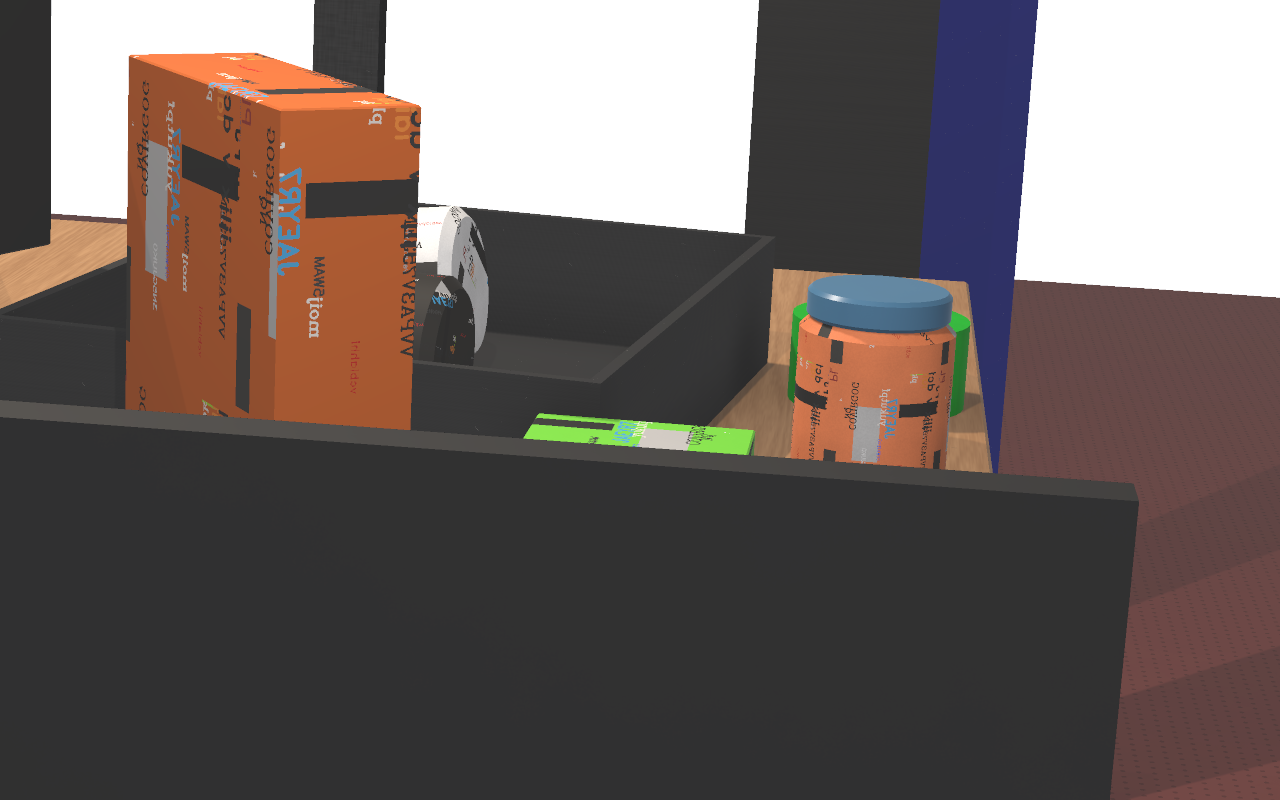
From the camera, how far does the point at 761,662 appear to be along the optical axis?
32.82 inches

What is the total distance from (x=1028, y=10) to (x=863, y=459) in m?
2.00

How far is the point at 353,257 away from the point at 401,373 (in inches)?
2.13

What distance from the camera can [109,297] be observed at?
1.43 meters

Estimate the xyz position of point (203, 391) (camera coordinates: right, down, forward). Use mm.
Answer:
(-183, -4, 1169)

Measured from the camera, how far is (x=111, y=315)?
1435 mm

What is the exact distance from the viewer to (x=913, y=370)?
4.362 ft

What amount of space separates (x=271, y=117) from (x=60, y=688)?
306 millimetres

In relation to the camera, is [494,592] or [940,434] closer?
[494,592]

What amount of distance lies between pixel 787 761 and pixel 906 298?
0.53 meters

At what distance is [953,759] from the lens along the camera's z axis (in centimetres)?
83.5

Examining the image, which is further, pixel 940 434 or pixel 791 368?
pixel 791 368

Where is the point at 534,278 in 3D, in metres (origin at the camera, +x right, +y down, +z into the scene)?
(-0.062, -0.072, 1.653)

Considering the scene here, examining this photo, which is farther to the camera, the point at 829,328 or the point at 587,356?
the point at 587,356

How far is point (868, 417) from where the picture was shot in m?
1.33

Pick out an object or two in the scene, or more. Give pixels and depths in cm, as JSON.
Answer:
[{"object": "box", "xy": [269, 242], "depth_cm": 109.7}]

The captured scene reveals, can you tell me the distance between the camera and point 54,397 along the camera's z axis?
130.7cm

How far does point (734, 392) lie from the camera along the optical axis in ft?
5.08
